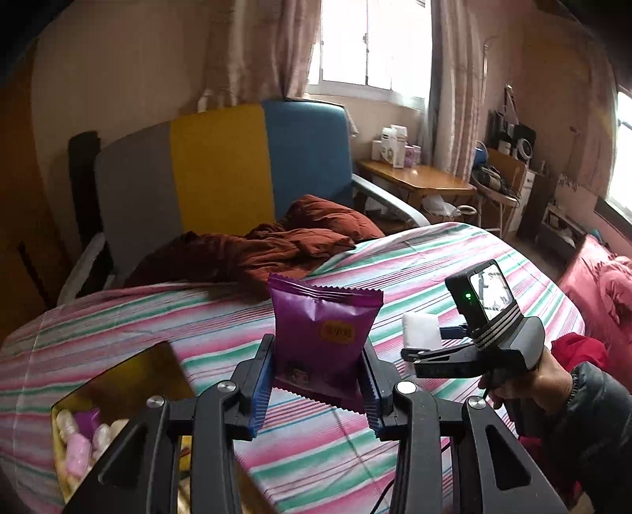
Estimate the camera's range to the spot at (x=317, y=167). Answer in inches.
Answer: 37.2 in
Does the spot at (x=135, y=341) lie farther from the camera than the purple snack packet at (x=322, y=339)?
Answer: yes
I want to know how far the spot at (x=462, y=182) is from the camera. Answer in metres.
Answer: 1.144 m
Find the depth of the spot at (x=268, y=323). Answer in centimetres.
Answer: 38.1 cm
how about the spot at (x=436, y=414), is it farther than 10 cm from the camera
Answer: no
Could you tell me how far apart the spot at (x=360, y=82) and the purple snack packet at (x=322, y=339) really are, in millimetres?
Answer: 1558 mm
